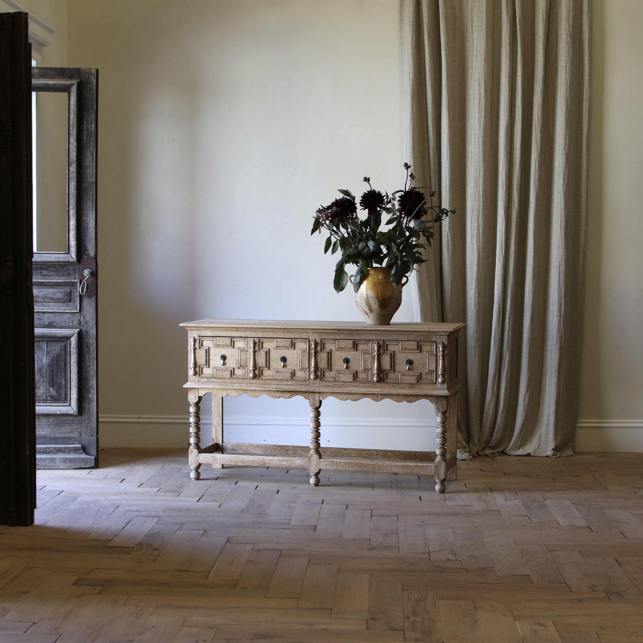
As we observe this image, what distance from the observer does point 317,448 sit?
10.3 feet

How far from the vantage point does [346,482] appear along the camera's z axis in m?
3.23

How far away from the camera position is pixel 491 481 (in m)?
3.21

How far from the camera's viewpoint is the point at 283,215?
381 centimetres

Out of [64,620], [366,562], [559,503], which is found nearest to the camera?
[64,620]

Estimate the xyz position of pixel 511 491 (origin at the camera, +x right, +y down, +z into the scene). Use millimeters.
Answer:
(931, 835, 3035)

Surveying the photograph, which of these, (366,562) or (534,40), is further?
(534,40)

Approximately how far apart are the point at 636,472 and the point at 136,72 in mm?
3729

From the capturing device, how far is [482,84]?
3.58 m

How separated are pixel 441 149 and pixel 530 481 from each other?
192cm

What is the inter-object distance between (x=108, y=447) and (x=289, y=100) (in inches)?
95.8

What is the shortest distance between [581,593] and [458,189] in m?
2.33

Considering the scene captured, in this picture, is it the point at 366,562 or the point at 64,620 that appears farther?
the point at 366,562

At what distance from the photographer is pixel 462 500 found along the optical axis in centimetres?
292

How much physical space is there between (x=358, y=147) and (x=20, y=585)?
2.85 meters

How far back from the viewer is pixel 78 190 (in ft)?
11.2

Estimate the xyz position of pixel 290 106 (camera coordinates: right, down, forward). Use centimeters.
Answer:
(-19, -131, 377)

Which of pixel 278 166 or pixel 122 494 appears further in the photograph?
pixel 278 166

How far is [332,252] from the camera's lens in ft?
10.2

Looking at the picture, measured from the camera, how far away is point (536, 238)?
360 centimetres

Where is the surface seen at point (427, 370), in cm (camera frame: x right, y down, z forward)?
(51, 24, 298)

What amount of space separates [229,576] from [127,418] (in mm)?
2049

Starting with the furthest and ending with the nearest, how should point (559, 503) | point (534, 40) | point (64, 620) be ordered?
point (534, 40) > point (559, 503) > point (64, 620)
